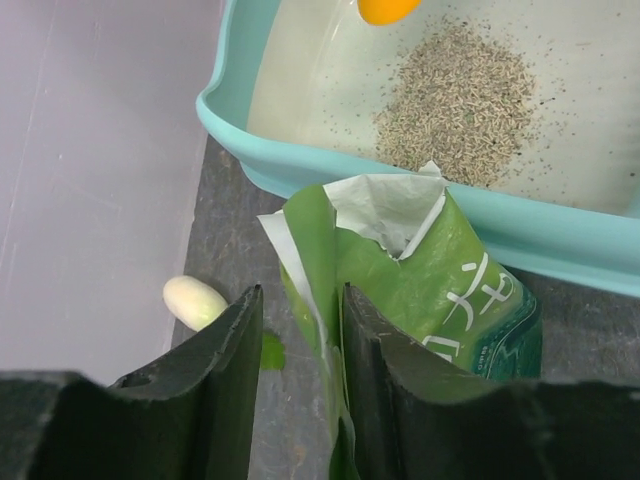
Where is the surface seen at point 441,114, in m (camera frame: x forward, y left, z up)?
(0.415, -0.116, 0.120)

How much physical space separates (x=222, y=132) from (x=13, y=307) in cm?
34.2

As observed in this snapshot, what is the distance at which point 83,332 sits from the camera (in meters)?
0.555

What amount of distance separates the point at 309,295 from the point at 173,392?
4.07 inches

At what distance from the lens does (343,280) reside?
0.188 metres

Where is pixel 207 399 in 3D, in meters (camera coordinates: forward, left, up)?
(0.064, 0.017, -0.024)

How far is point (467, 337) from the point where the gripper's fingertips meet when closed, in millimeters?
113

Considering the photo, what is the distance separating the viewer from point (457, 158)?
1.342 ft

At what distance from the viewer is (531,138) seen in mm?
383

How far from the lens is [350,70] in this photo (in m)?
0.514

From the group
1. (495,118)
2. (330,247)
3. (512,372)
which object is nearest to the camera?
(330,247)

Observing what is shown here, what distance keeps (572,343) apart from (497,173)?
0.156 meters

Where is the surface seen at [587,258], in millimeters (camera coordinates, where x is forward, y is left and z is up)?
(256, -156, -11)

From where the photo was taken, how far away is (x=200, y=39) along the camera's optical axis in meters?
0.663

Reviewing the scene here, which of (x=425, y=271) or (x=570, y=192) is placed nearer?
(x=425, y=271)

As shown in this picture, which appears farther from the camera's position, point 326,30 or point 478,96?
point 326,30

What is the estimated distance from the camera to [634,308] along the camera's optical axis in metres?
0.324

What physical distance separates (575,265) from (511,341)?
0.198 ft

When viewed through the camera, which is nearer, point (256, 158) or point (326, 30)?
point (256, 158)

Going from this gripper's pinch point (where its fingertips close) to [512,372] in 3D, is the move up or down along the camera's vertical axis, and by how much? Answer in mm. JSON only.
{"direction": "down", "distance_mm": 70}

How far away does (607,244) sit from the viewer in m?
0.243

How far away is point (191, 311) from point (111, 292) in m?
0.123

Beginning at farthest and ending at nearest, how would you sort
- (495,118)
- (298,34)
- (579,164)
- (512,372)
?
1. (298,34)
2. (495,118)
3. (579,164)
4. (512,372)

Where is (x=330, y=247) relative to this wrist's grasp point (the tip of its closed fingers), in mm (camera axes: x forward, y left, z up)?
(26, -10, 16)

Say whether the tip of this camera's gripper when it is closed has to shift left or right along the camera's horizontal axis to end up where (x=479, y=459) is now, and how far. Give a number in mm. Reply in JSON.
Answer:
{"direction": "right", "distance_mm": 22}

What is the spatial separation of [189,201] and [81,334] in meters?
0.240

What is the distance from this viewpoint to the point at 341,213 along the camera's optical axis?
267 mm
